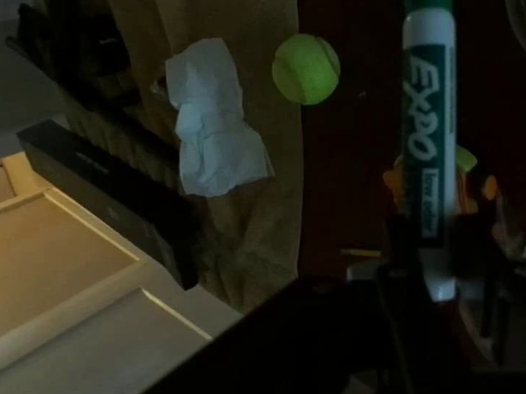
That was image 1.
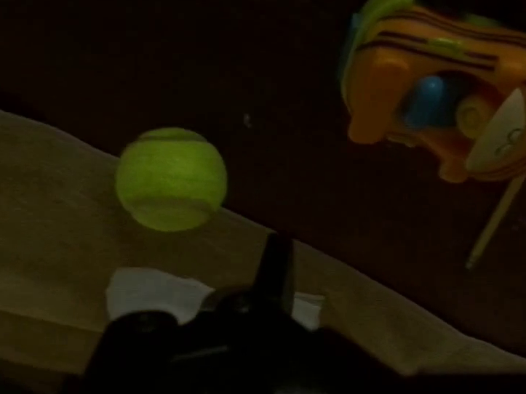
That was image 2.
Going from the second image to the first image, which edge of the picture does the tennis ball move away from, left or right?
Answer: left
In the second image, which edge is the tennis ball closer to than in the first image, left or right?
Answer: left
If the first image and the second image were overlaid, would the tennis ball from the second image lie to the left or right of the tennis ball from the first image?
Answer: left
